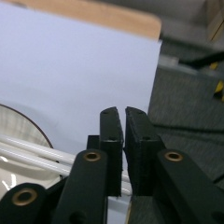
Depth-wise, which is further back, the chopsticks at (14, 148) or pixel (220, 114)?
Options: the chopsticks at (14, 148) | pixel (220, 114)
pixel (220, 114)

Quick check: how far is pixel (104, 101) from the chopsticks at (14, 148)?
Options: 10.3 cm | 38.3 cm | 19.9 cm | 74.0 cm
10.3 cm

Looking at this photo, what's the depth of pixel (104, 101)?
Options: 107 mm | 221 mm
221 mm

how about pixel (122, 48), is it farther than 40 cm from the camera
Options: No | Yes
No

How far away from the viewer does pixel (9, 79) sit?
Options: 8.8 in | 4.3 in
8.8 in

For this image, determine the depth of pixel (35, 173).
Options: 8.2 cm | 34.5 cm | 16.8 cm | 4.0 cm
16.8 cm

